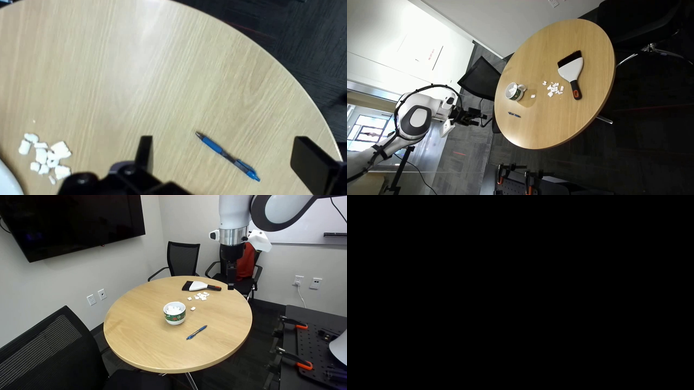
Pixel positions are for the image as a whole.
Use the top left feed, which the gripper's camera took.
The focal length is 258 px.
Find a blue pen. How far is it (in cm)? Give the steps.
Pixel: (227, 156)
Edges: (196, 132), (260, 179)
Apparent size = sqrt((260 - 196)^2 + (179 - 132)^2) = 79 px
Physical size: about 14.2 cm
Distance = focal length * physical size / apparent size = 258 * 14.2 / 79 = 46.4 cm
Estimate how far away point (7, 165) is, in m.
0.52
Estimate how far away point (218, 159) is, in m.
0.46
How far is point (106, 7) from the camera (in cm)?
40.2
